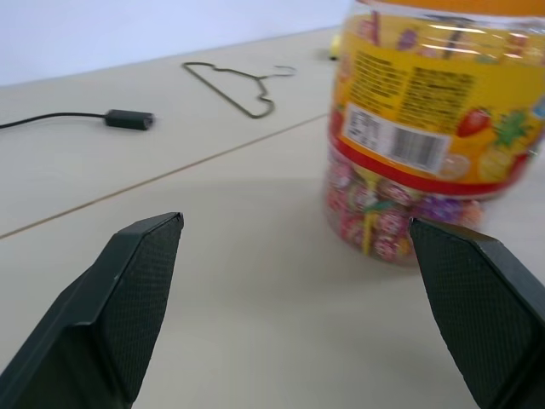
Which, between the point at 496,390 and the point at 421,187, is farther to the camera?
the point at 421,187

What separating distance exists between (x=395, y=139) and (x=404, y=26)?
55 mm

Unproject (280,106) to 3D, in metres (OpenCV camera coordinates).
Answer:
(0.010, -0.125, 0.422)

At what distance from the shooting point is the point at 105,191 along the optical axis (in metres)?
0.28

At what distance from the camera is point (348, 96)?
19.4 centimetres

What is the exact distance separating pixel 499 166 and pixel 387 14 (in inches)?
3.89

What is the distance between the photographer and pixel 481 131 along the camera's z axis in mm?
165

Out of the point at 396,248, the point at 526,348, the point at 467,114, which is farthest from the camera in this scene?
the point at 396,248

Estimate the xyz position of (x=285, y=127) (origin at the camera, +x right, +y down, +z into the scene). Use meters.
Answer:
(0.015, -0.089, 0.381)

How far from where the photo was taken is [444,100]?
0.16 meters

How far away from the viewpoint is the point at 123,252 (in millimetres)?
68

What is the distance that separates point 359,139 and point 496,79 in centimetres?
7.2

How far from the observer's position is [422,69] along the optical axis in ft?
0.52

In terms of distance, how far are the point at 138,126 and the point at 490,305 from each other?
1.192 feet

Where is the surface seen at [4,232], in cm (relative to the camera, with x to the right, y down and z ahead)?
(-19.6, 1.9, 24.2)

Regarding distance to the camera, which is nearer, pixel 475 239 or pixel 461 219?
pixel 475 239

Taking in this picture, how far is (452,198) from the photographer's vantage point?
0.19 metres

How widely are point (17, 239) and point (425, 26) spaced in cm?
28.8

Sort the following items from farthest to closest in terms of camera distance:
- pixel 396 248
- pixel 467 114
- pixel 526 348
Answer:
pixel 396 248, pixel 467 114, pixel 526 348

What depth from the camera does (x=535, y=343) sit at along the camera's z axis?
56mm

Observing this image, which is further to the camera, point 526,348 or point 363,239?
point 363,239

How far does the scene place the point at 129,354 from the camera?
6.6cm

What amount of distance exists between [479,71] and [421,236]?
0.10 m
